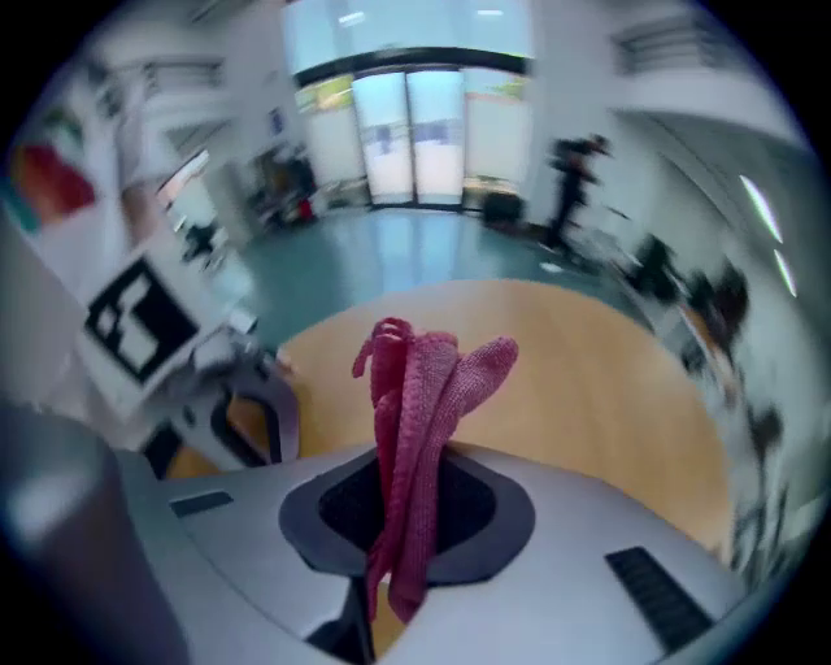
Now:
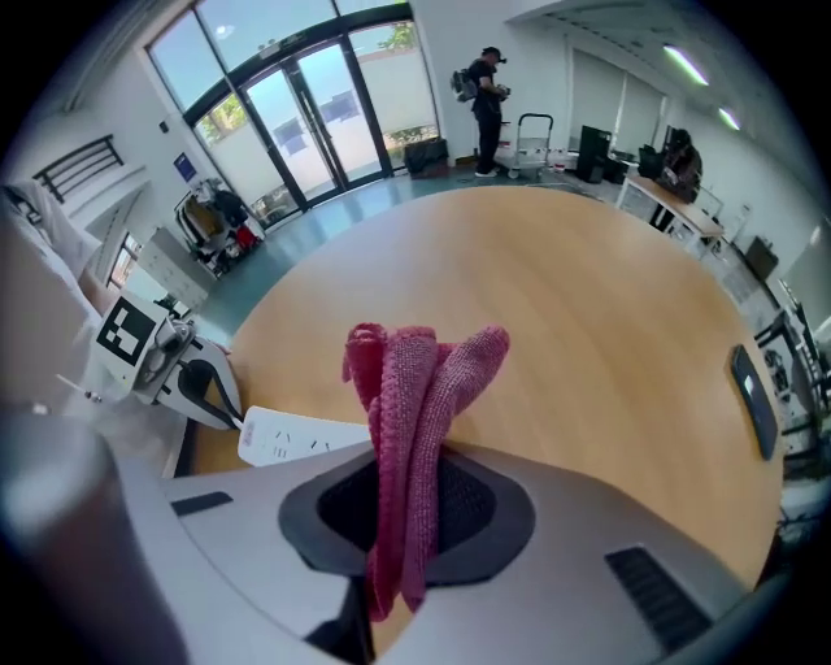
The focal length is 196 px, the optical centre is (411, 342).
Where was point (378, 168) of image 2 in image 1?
[454, 201]
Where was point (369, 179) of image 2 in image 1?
[441, 208]
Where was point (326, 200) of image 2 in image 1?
[394, 208]
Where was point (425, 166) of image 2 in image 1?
[497, 218]
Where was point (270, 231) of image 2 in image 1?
[332, 214]
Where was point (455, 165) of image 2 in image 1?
[525, 229]
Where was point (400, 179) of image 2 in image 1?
[470, 220]
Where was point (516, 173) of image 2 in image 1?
[579, 260]
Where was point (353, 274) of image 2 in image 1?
hidden
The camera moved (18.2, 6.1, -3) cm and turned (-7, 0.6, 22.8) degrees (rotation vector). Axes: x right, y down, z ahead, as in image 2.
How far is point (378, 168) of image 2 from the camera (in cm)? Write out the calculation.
Same point in image 1: (454, 201)
Lens distortion: too large to triangulate
Depth ≈ 263.8 cm
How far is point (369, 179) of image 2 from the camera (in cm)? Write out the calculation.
Same point in image 1: (441, 208)
Lens distortion: too large to triangulate
Depth ≈ 269.7 cm
